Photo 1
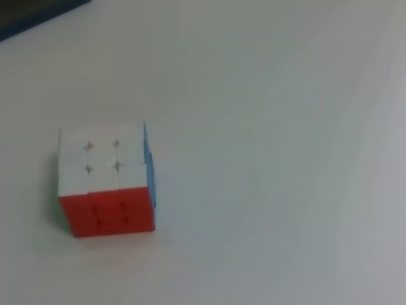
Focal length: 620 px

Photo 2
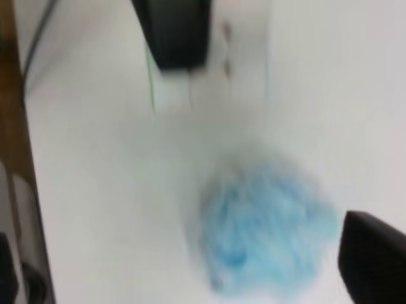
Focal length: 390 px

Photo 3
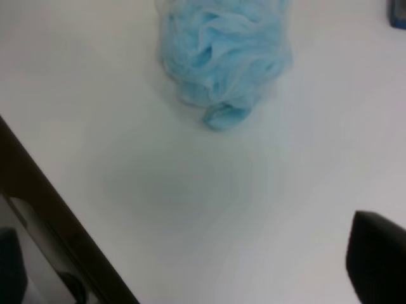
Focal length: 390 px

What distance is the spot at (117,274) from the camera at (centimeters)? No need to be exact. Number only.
34

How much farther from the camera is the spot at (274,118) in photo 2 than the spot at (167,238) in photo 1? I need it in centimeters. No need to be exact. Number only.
8

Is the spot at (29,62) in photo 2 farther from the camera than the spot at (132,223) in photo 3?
Yes.

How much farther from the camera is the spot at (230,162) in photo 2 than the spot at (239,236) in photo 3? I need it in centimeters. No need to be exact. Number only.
11

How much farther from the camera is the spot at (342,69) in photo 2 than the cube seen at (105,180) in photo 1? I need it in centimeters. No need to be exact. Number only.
12

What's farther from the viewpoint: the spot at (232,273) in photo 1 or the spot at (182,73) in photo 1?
spot at (182,73) in photo 1

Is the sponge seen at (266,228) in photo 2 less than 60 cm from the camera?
Yes.

